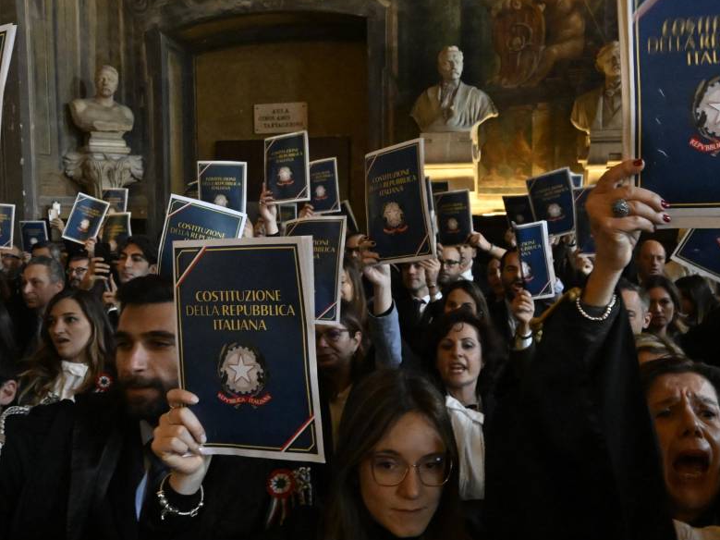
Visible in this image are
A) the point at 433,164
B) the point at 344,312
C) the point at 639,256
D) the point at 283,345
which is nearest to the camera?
the point at 283,345

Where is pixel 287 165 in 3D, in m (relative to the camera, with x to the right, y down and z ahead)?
(-0.53, -0.78, 5.66)

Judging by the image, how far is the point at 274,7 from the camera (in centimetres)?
1038

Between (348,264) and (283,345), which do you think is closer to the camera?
(283,345)

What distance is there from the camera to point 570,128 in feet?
30.5

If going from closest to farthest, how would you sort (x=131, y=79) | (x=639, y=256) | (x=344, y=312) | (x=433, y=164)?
(x=344, y=312)
(x=639, y=256)
(x=433, y=164)
(x=131, y=79)

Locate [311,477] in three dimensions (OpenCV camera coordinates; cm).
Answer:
(-13, 55, 202)

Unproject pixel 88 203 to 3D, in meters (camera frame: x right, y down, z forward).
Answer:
(-2.34, -0.57, 6.62)

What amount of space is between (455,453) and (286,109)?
34.1 ft

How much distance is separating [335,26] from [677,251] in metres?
8.50

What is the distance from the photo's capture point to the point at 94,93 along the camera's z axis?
1095 cm

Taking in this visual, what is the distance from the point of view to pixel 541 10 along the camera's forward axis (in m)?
9.31

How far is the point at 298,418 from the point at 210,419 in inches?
7.6

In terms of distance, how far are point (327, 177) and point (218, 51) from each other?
6.57 meters

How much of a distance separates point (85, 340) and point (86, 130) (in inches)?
317

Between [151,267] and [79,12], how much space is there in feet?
22.6

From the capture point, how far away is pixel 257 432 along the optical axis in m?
1.61

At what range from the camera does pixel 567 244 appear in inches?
246

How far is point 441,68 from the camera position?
945 centimetres

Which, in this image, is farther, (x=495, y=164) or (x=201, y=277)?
(x=495, y=164)

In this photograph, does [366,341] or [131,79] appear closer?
[366,341]

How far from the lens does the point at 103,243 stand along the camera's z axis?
277 inches

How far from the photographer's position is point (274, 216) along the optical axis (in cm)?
556
